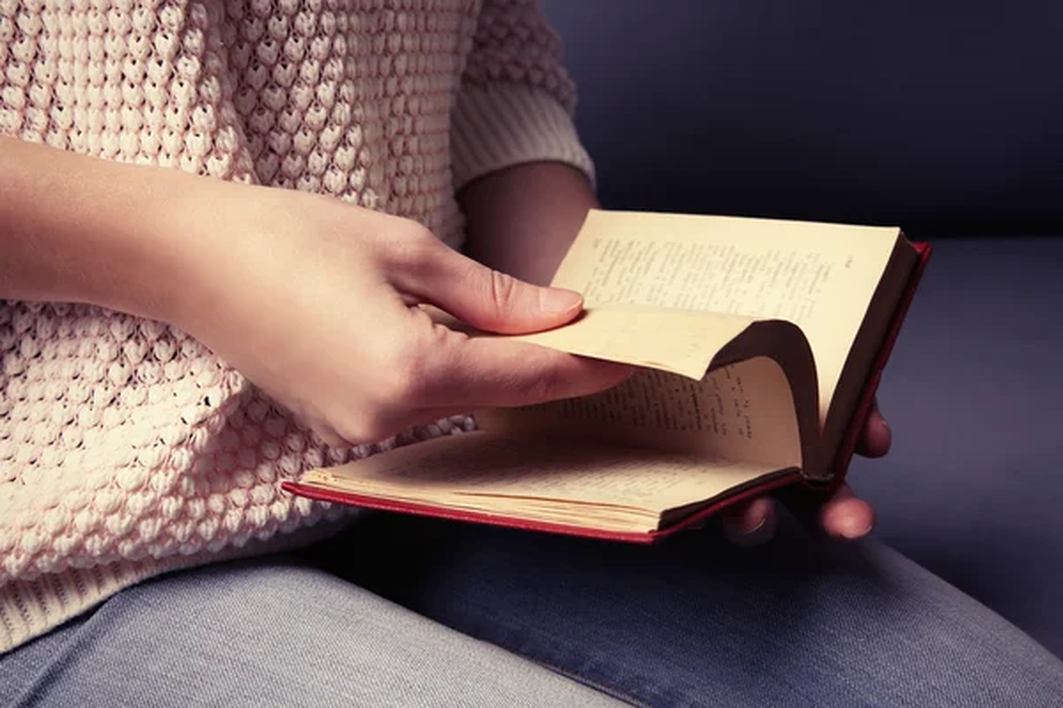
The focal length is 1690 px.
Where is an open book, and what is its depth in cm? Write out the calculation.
Position in the image: (695, 386)
Endpoints: (296, 492), (929, 253)
Apparent size = sqrt((929 - 296)**2 + (492 - 253)**2) = 677 px
Physical size ~ 22.0 cm
Depth = focal length * physical size / apparent size = 1690 * 22.0 / 677 = 54.9 cm
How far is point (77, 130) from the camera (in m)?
0.544
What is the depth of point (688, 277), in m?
0.597
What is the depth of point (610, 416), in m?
0.567
